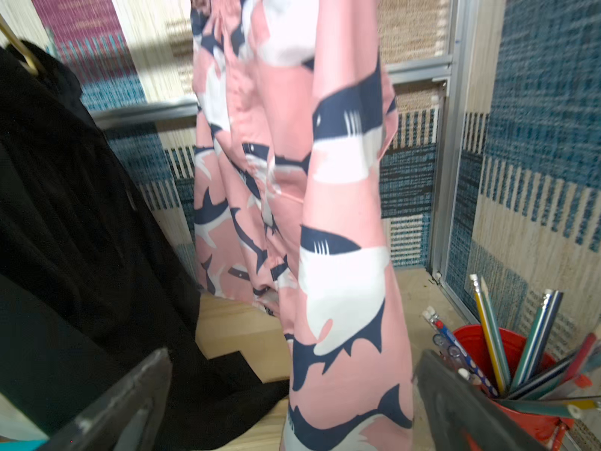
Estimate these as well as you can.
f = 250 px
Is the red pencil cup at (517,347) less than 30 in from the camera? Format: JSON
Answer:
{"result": true}
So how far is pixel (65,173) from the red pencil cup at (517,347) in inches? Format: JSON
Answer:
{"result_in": 21.2}
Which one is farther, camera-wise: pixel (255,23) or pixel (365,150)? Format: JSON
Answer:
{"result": "pixel (255,23)"}
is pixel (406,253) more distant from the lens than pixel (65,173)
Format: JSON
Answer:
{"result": true}
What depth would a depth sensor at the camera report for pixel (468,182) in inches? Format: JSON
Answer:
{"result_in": 18.6}
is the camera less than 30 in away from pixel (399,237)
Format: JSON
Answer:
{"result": true}
